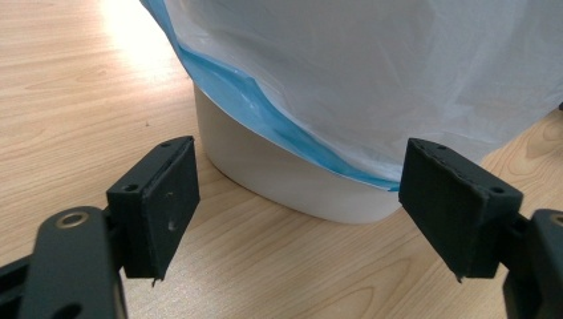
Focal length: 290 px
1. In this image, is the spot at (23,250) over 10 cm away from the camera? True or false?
true
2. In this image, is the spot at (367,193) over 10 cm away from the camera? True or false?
true
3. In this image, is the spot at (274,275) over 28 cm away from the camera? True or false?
false
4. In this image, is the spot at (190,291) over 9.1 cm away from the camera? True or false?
true
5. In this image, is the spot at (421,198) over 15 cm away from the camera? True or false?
false
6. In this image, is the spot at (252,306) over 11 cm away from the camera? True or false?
true
